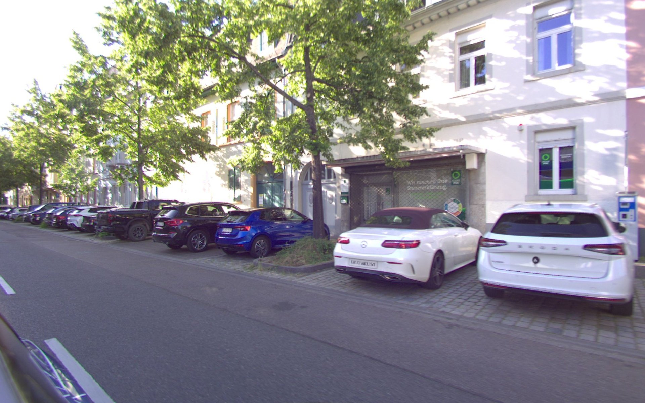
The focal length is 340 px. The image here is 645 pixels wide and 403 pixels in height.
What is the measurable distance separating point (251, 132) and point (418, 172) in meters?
6.75

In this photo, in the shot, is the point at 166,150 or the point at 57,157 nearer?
the point at 166,150

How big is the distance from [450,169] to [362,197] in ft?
12.3

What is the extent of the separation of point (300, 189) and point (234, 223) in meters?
7.54

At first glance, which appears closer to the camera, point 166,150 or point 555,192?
point 555,192

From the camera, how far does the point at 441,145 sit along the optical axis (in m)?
12.0

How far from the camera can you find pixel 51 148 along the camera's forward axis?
116 ft

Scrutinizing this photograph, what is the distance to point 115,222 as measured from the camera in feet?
46.6

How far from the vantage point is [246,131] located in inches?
414

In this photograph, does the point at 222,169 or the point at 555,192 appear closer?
the point at 555,192

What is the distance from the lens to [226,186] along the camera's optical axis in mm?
20983

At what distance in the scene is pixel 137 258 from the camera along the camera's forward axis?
10.4m

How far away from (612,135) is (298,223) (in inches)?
355

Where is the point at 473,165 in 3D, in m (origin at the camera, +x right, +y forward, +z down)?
(5.07, 10.90, -1.12)

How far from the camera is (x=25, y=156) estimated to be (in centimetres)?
3547

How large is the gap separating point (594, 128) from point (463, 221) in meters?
5.30

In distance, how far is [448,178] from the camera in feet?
41.0

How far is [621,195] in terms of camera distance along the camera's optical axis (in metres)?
8.83

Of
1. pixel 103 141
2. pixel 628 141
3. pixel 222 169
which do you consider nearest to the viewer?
pixel 628 141

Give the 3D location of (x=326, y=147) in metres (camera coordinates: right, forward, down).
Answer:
(0.24, 9.16, -1.40)

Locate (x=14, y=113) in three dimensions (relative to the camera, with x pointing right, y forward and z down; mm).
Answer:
(-40412, 44696, -11244)

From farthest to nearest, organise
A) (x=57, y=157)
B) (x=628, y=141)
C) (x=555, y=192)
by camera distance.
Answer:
(x=57, y=157) > (x=555, y=192) > (x=628, y=141)

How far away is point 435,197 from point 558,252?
8961mm
